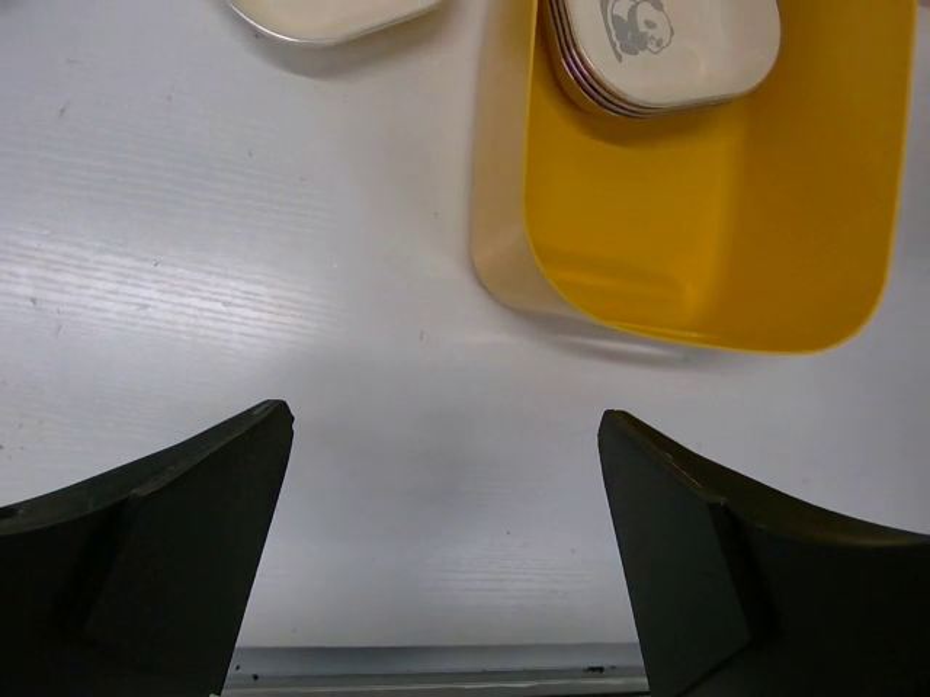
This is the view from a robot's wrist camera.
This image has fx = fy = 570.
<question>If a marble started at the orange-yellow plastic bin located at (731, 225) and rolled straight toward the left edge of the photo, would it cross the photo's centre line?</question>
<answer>yes</answer>
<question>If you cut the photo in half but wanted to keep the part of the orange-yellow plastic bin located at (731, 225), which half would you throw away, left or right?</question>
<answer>left</answer>
